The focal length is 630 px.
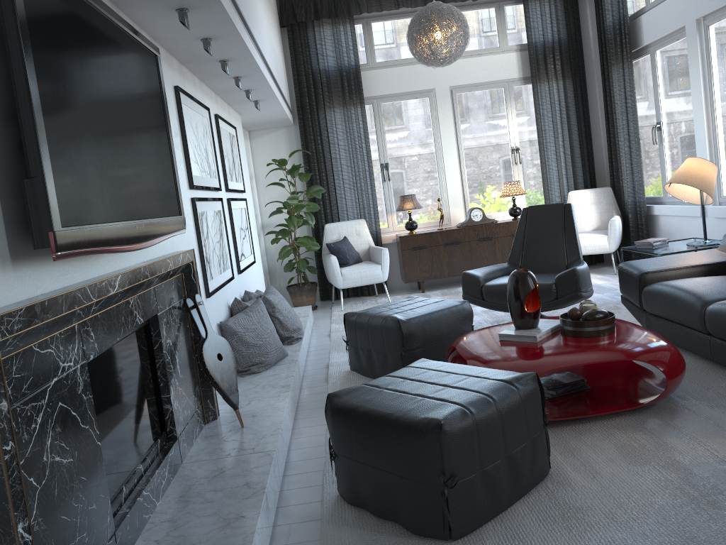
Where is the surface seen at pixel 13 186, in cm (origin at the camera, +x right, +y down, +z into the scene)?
(-81, -14, 145)

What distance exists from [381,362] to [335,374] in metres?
0.37

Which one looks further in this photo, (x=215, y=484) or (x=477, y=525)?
(x=215, y=484)

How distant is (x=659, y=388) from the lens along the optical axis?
2.78m

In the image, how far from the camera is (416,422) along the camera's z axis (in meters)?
1.90

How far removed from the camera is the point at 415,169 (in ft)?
22.2

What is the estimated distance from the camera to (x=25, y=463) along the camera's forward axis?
1.29 m

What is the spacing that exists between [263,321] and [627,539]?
2362 millimetres

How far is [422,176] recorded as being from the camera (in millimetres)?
6767

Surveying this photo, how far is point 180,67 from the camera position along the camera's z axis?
3.36 meters

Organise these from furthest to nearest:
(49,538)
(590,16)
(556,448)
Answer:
(590,16)
(556,448)
(49,538)

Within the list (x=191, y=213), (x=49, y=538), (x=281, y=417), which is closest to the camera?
(x=49, y=538)

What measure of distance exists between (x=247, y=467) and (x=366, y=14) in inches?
214

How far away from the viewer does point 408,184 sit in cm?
677

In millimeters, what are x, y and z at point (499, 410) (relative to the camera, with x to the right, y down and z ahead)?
(433, 517, 1993)

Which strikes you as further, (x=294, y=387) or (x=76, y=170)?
(x=294, y=387)

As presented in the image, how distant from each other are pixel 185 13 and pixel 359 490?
193cm

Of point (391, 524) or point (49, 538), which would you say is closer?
point (49, 538)

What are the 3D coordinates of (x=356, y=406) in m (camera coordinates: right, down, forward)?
(-0.02, 0.53, 2.10)

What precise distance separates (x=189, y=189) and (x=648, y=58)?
4657mm

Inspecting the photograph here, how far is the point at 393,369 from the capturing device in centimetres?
345

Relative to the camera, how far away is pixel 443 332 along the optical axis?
11.5 feet

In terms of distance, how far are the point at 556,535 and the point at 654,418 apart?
36.8 inches
